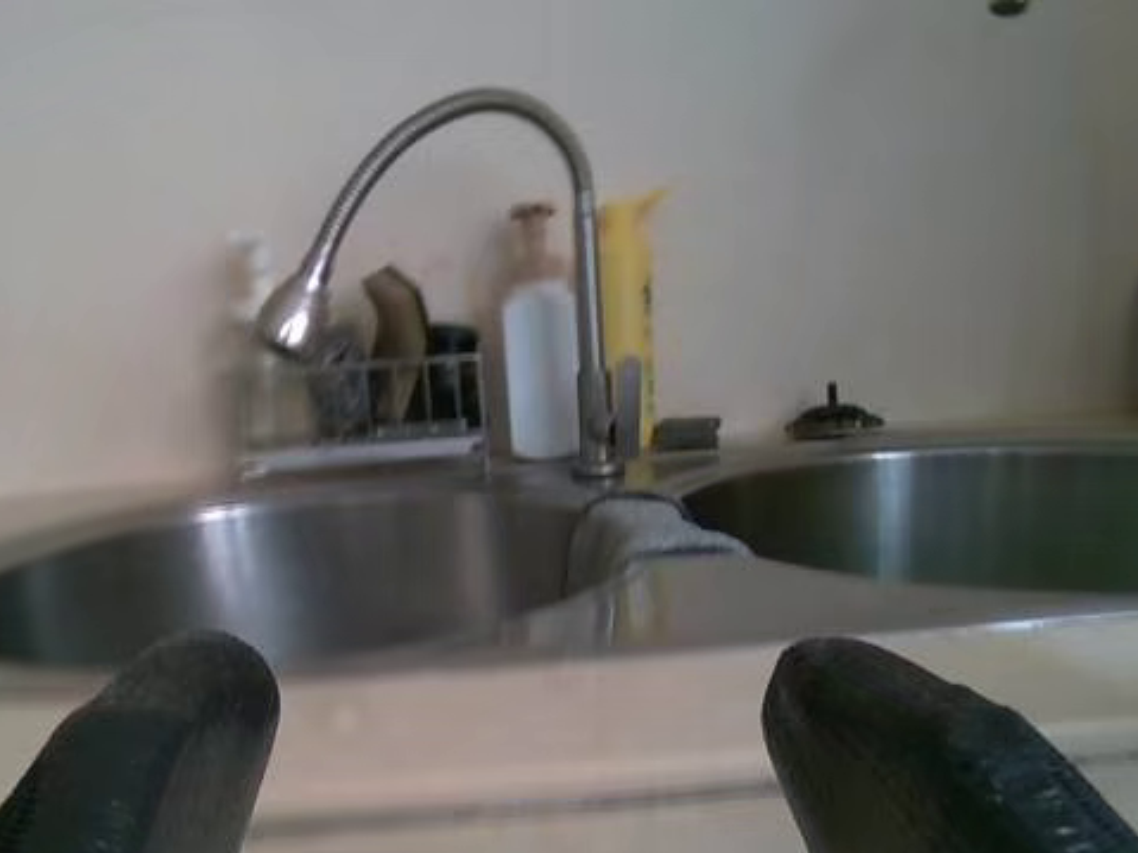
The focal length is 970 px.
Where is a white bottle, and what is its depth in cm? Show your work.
Pixel: (540, 357)
Endpoints: (536, 205), (542, 456)
Span in pixels = sqrt((542 - 536)^2 + (456 - 205)^2) = 251 px
Actual span ≈ 18.9 cm
Depth = focal length * actual span / span in pixels = 970 * 18.9 / 251 = 73.0 cm
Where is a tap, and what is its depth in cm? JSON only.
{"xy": [293, 319], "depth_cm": 54.1}
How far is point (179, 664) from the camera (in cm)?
8.9
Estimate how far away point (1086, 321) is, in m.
0.811
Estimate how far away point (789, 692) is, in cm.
9.7
